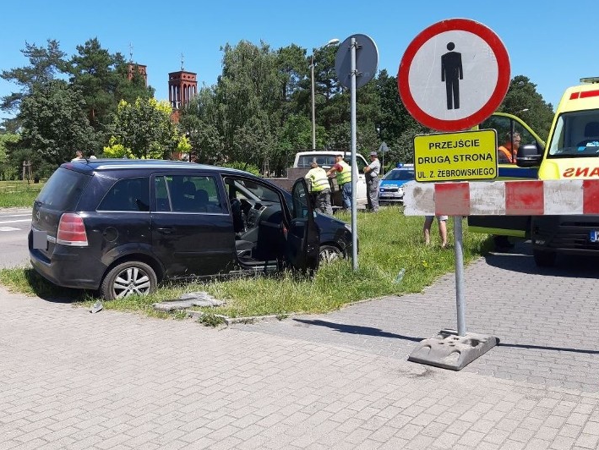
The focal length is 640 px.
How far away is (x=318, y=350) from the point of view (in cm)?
538

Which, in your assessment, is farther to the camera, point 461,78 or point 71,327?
point 71,327

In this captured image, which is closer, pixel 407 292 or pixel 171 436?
pixel 171 436

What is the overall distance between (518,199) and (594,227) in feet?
12.4

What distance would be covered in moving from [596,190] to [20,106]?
35.9 meters

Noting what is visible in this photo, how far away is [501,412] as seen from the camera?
4014 mm

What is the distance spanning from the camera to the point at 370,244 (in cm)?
1139

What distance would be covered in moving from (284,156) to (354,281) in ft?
181

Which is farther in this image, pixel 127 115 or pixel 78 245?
pixel 127 115

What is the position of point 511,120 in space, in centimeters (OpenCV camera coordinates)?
(328, -161, 994)

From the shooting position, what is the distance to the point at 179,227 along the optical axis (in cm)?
770

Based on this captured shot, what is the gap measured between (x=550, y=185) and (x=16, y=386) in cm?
425

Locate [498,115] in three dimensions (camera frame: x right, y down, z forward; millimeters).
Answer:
(3105, -1711, 10040)

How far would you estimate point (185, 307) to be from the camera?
6759mm

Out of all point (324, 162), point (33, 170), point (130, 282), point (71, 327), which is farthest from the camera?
point (33, 170)

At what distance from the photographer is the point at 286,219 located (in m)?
8.37

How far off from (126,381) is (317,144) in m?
60.0

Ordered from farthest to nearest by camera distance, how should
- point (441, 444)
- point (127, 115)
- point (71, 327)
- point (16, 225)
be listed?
1. point (127, 115)
2. point (16, 225)
3. point (71, 327)
4. point (441, 444)

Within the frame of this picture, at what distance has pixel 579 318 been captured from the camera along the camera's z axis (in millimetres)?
6385

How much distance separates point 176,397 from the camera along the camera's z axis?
4407mm

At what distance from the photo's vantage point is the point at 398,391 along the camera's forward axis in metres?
4.42

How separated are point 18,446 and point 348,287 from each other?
4.50 m

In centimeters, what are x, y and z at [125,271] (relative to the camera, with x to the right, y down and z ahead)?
(-202, 55, 750)
